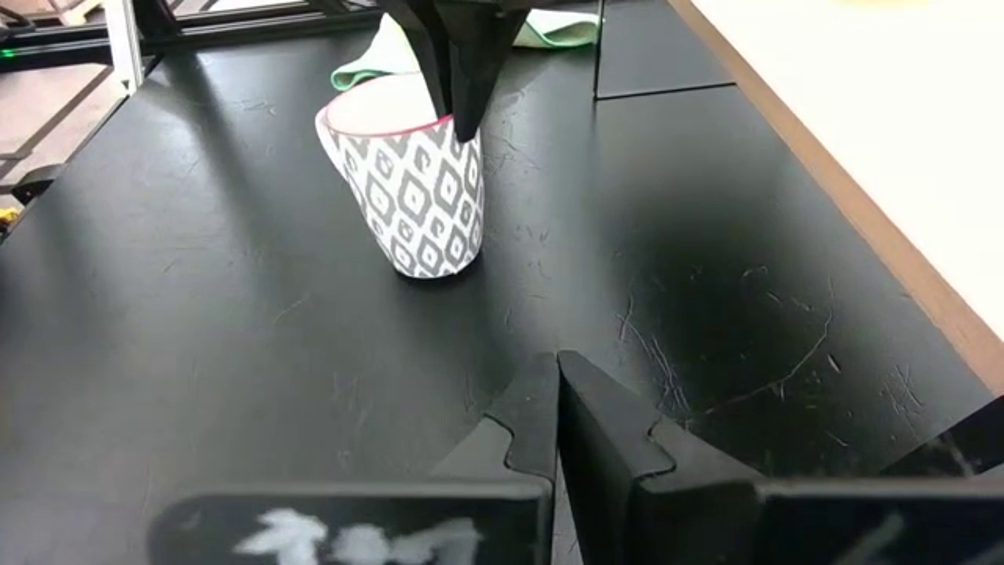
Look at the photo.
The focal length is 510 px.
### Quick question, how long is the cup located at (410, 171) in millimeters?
Around 125mm long.

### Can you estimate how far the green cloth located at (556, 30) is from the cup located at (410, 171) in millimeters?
Best guess: 354mm.

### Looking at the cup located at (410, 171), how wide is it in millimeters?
My estimate is 79mm.

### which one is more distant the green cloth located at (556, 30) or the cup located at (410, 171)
The farther one is the green cloth.

